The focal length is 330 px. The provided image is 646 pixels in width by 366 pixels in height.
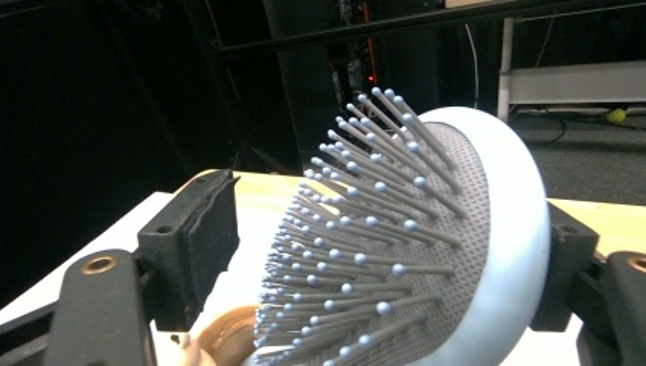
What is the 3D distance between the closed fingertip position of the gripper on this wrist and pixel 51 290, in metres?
0.446

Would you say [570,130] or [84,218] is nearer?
[84,218]

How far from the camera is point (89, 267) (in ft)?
0.212

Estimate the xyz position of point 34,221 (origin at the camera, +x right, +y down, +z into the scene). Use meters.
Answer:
(-0.826, 0.112, 0.942)

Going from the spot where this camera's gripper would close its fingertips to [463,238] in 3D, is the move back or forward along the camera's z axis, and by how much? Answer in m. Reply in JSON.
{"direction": "back", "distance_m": 0.037}

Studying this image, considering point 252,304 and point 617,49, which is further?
point 617,49

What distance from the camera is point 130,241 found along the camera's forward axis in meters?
0.429

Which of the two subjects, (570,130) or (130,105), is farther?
(570,130)

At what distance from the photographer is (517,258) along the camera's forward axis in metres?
0.068

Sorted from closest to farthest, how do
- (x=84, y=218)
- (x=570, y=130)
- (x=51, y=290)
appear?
(x=51, y=290) < (x=84, y=218) < (x=570, y=130)

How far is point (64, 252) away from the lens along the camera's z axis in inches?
39.89

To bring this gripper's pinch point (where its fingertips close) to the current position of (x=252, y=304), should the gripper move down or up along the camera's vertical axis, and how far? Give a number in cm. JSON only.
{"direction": "down", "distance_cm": 6.8}

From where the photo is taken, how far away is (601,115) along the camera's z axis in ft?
5.205

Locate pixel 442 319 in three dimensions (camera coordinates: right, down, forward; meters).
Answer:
(0.027, 0.031, 0.074)

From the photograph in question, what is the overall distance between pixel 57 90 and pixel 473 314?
1244 millimetres

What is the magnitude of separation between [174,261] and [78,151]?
47.58 inches

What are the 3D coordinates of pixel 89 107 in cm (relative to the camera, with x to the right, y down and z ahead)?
(-74.3, -24.0, 104.6)

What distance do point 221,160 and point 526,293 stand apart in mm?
1561

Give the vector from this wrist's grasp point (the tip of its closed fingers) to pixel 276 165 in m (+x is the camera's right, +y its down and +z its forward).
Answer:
(-0.221, -0.087, 1.428)

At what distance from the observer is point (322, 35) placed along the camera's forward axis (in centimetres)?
101.7

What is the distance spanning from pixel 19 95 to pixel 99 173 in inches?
11.74

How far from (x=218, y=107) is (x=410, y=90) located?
3.034 feet

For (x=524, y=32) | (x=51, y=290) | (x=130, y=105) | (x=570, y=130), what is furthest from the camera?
(x=570, y=130)

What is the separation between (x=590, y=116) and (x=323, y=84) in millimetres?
1324

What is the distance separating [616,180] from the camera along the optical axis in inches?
50.25

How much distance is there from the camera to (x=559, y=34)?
134.8 centimetres

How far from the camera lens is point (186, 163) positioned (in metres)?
1.388
